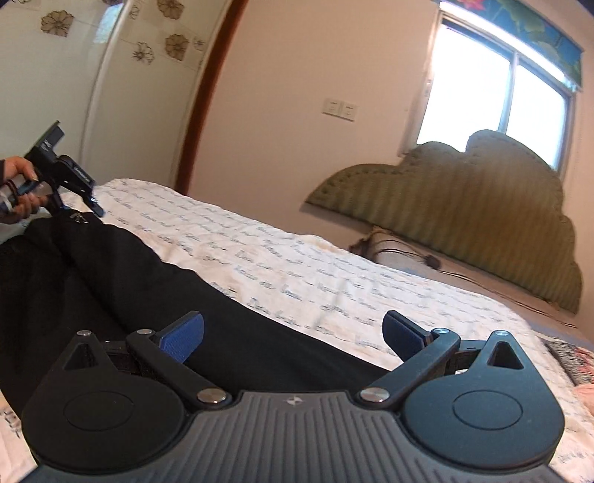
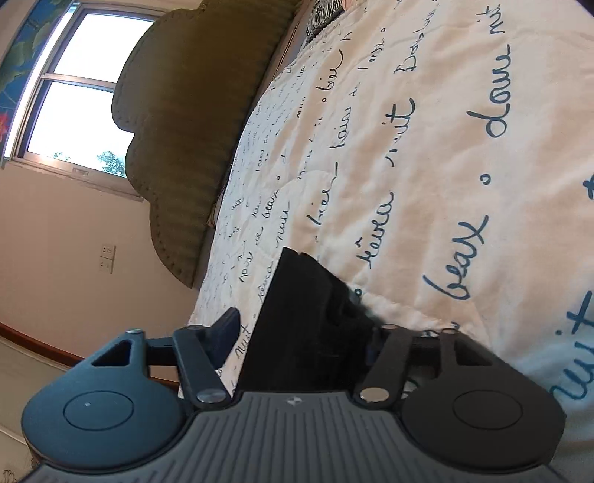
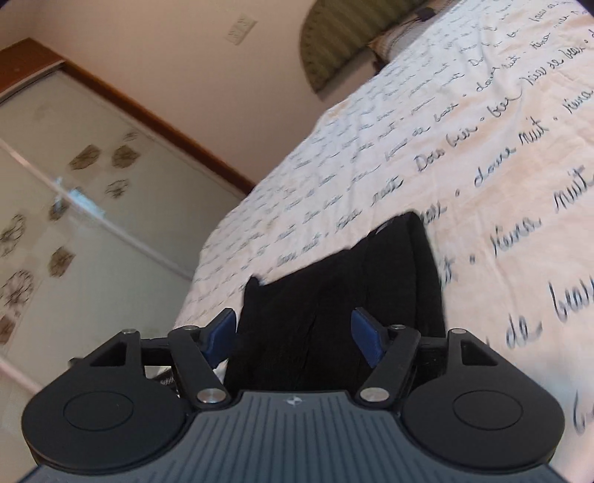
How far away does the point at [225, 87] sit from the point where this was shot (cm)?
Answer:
Around 132 cm
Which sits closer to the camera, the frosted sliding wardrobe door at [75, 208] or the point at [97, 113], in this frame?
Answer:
The frosted sliding wardrobe door at [75, 208]
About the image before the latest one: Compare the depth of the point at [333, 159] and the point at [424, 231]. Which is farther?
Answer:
The point at [333, 159]
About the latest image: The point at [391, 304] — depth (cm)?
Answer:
Around 19 cm
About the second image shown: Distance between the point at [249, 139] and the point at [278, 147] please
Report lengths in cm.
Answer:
Around 29 cm
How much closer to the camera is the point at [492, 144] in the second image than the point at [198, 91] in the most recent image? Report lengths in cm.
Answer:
126 cm
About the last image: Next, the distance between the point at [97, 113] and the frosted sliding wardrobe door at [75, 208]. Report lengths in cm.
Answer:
Around 75 cm
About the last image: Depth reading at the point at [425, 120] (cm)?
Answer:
Around 30 cm
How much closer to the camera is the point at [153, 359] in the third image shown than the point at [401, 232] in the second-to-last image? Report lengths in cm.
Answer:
5 cm
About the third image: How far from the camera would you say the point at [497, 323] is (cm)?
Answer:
Around 13 cm
